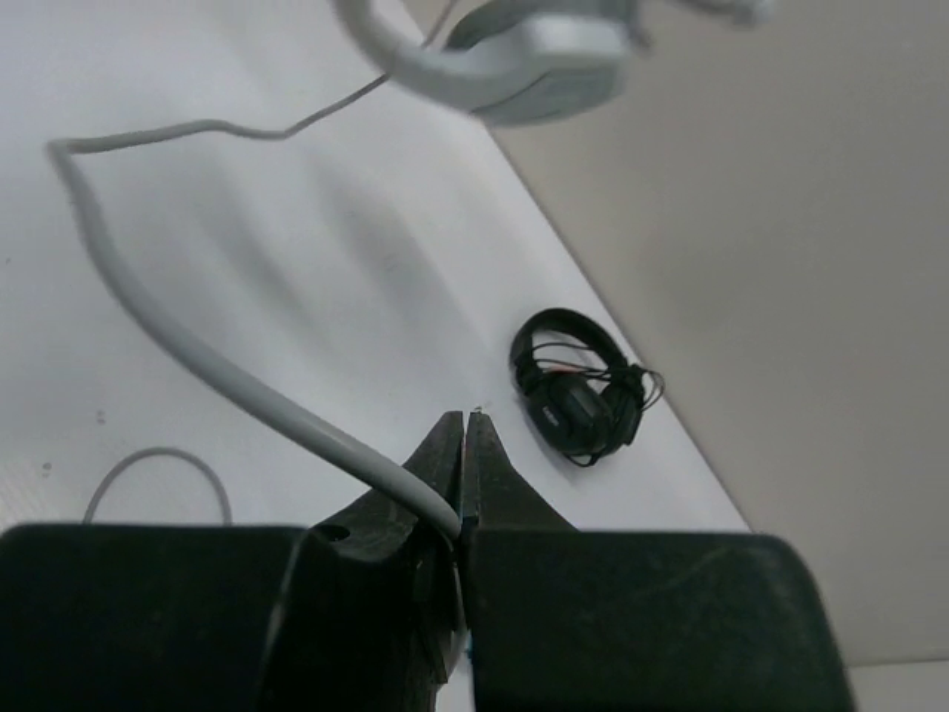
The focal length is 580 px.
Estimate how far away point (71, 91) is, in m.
0.447
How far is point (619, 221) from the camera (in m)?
0.772
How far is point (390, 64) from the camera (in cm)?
34.1
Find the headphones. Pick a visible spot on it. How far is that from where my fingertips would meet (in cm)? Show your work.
Where the fingertips would meet: at (464, 426), depth: about 14.9 cm
Headphones: at (584, 422), depth: about 58.8 cm
Ahead = object depth - fingertip depth = 58.8 - 14.9 = 43.9 cm
Right of the fingertips: about 10.4 cm
Down from the fingertips: about 5.2 cm
Total distance = sqrt(ahead^2 + right^2 + down^2) = sqrt(43.9^2 + 10.4^2 + 5.2^2) = 45.4 cm
